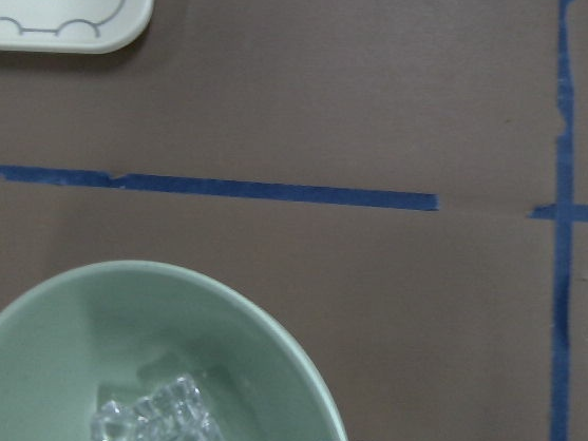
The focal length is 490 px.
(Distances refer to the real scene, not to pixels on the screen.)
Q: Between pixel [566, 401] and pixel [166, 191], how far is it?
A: about 0.256 m
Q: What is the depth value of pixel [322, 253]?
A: about 0.284 m
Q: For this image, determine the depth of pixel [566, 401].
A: about 0.266 m
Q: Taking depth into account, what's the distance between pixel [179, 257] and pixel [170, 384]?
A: about 0.089 m
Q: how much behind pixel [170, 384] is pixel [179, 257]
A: about 0.072 m
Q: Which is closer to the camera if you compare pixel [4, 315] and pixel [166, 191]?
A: pixel [4, 315]
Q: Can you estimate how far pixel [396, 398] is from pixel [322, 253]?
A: about 0.090 m
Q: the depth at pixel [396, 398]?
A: about 0.271 m
